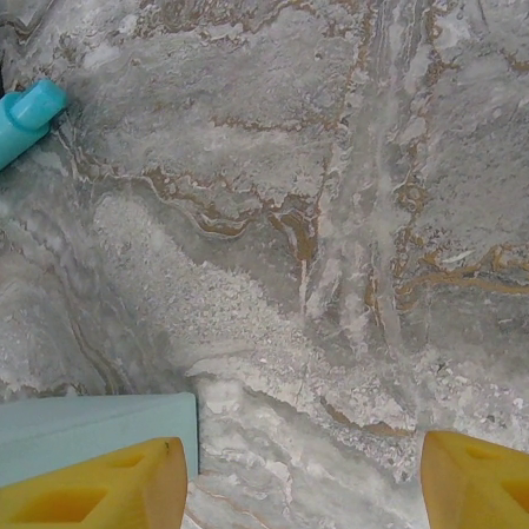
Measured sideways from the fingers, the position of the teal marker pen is 19.3 cm left.
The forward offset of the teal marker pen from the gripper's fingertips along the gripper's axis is 24.9 cm.
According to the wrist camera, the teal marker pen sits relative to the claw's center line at 3.5 cm up.
